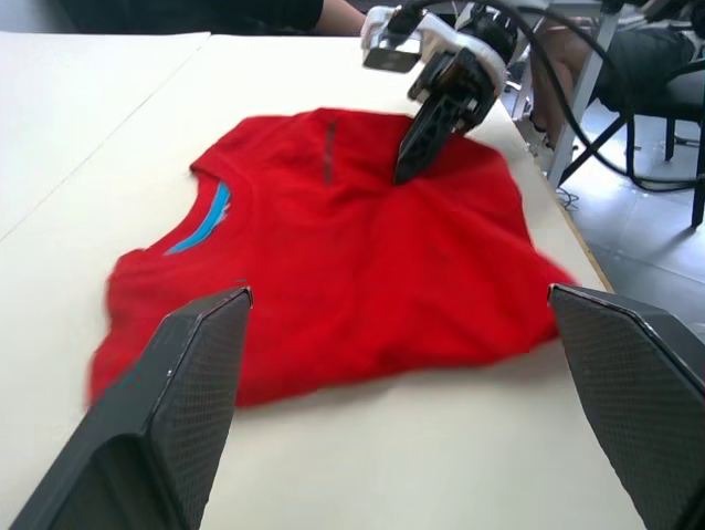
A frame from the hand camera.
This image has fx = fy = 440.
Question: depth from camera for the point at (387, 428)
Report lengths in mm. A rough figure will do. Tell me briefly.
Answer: Around 183 millimeters.

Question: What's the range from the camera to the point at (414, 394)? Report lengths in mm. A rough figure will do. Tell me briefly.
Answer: It's about 194 millimeters away.

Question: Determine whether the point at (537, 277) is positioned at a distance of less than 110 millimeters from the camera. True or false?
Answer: False

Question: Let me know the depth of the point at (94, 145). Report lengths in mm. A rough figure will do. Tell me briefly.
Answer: It's roughly 374 millimeters from the lens.

